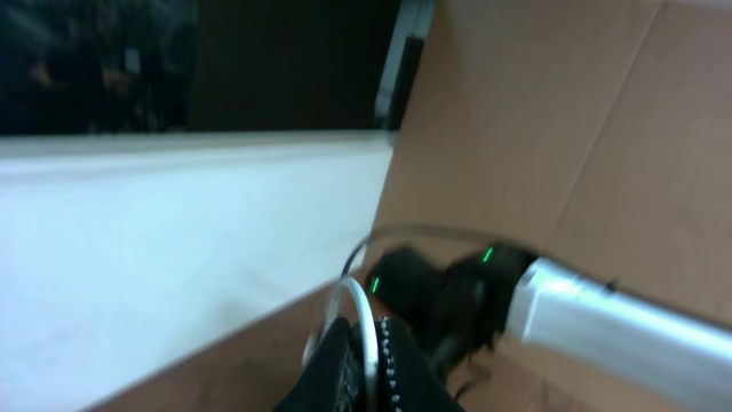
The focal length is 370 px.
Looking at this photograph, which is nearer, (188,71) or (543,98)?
(188,71)

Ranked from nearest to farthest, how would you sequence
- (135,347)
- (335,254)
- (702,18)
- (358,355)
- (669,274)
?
(358,355), (135,347), (702,18), (669,274), (335,254)

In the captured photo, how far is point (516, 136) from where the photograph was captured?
30.75 inches

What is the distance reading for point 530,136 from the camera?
0.765 meters

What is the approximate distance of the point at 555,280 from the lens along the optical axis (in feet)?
0.955

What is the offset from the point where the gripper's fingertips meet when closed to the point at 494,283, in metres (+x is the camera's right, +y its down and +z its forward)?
(0.104, 0.029, 0.208)

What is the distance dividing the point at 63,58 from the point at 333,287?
690 mm

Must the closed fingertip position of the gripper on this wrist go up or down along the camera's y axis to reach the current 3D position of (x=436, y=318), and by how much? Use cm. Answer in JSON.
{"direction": "down", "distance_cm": 6.7}

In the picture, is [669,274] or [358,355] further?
[669,274]

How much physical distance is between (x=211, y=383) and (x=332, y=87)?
0.650 meters

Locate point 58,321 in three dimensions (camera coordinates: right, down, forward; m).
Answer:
(-0.375, 0.138, 0.444)

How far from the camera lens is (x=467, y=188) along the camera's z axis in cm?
86.1

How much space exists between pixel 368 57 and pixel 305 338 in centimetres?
67.4

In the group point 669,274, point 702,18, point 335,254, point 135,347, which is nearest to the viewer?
point 135,347

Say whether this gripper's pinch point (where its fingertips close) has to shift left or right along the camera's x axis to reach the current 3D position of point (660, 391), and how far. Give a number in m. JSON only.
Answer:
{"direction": "right", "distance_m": 0.200}

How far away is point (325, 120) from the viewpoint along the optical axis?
0.889m

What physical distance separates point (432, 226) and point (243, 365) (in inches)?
20.66

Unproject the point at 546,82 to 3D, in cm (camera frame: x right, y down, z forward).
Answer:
(35.2, -24.5, 73.1)

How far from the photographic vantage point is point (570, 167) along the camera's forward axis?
2.412 feet

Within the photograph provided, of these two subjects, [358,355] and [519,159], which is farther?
[519,159]

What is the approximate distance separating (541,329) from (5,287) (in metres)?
0.526

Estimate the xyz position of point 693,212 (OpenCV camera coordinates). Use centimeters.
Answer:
(56.9, 1.0, 64.3)

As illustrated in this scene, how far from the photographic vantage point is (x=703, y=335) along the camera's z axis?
239 mm

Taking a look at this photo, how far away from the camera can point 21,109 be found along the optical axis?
51.8 cm

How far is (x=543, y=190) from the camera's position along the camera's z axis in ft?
2.526

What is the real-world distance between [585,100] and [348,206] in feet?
1.765

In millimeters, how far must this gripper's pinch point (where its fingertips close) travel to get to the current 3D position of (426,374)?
33
